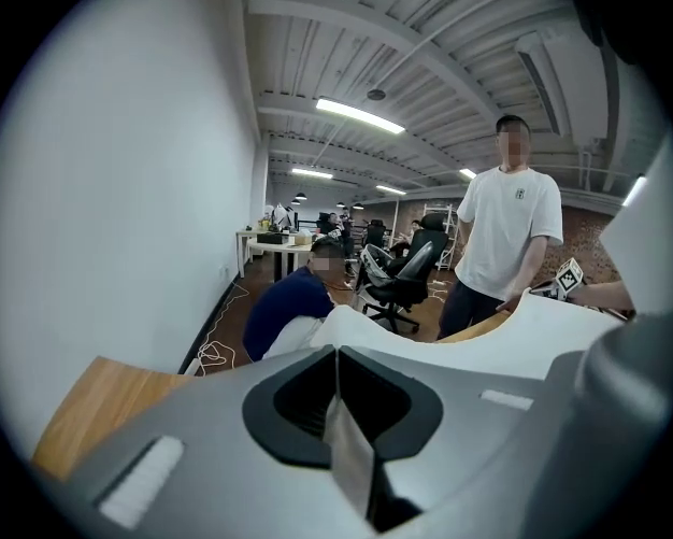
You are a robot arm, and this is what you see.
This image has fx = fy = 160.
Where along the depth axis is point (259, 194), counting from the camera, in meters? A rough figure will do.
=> 3.16 meters, roughly.
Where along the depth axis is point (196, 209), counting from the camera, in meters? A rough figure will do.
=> 1.00 meters, roughly.
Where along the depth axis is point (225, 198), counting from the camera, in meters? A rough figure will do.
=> 1.62 meters, roughly.
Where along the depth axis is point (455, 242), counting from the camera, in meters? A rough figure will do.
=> 4.28 meters, roughly.
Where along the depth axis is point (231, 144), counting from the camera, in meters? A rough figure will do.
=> 1.46 meters, roughly.
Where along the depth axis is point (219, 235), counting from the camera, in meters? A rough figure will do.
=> 1.57 meters, roughly.
